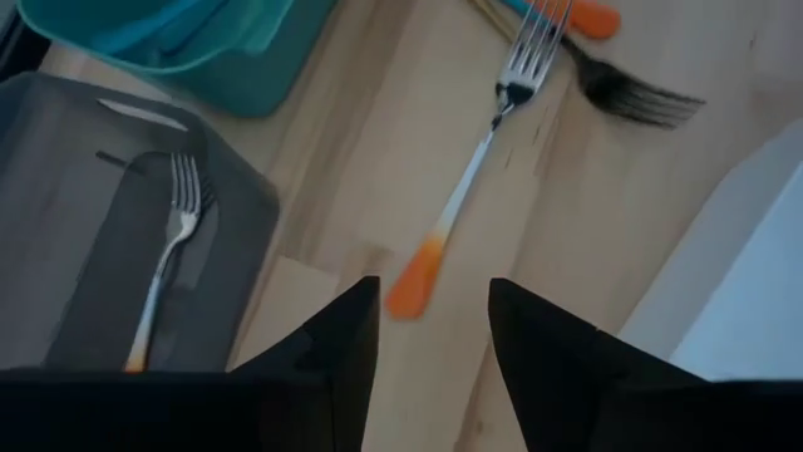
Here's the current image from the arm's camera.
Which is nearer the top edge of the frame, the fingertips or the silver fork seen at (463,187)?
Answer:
the silver fork seen at (463,187)
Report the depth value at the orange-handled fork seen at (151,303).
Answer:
25.3 centimetres
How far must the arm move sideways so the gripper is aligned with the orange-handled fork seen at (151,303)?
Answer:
left by 17.0 centimetres
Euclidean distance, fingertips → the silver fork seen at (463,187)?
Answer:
14.0 centimetres
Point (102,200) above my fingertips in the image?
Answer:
yes
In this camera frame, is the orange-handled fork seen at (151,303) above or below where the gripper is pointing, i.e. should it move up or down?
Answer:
down
